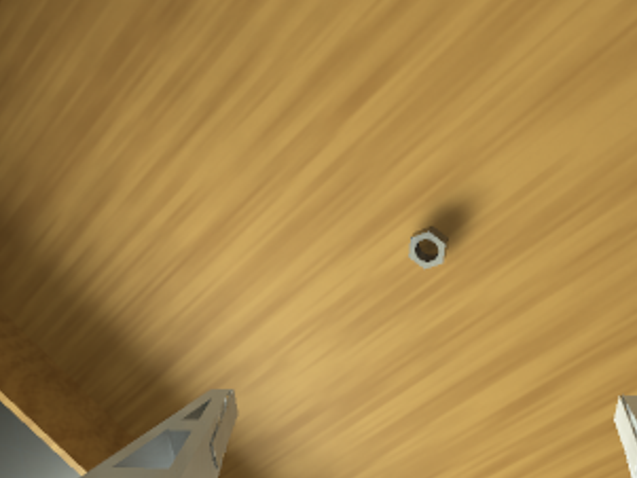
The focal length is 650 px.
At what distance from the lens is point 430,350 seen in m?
0.188

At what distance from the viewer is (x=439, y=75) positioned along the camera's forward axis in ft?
0.529

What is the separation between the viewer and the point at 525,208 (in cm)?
16.4

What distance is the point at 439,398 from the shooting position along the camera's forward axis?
0.193 metres

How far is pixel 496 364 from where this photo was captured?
182 millimetres

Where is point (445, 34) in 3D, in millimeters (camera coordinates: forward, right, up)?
(157, 31, 49)

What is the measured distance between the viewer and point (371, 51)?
166 millimetres

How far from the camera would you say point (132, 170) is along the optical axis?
20.4cm

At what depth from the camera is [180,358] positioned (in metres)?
0.224

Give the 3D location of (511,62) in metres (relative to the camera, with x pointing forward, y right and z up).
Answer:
(0.154, 0.047, 0.042)
